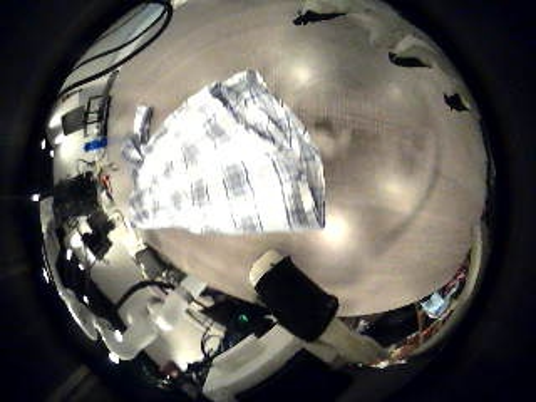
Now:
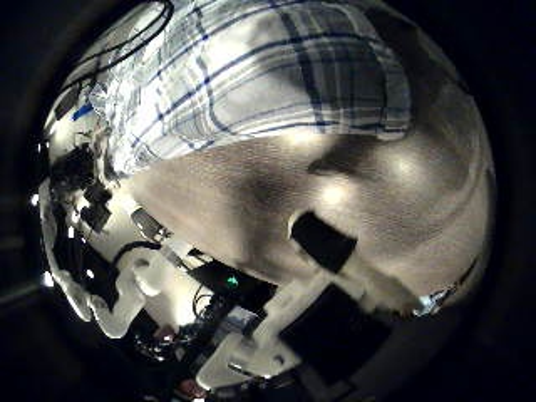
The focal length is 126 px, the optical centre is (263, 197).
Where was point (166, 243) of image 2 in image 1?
[182, 284]
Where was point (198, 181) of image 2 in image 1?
[233, 240]
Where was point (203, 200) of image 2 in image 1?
[234, 250]
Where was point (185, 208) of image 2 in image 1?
[215, 255]
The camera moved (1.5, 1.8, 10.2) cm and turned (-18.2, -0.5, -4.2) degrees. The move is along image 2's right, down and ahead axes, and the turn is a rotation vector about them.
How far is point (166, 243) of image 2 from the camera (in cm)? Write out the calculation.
Match in image 1: (182, 284)
Lens distortion: too large to triangulate
Depth by eye ≈ 39.9 cm
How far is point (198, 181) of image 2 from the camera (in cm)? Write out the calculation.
Match in image 1: (233, 240)
Lens distortion: small
Corrected for the turn = (233, 240) rotated by (18.2, 0.5, 4.2) degrees = (234, 196)
Disparity in x = 234 - 198 = 36 px
Pixels from centre = 234 - 263 = -29 px
Depth = (focal length · move right - pixels from centre · move ahead) / disparity = (126 · 1.5 - (-29) · 10.2) / 36 = (189 - (-295.8)) / 36 = 484.8 / 36 = 13.5 cm
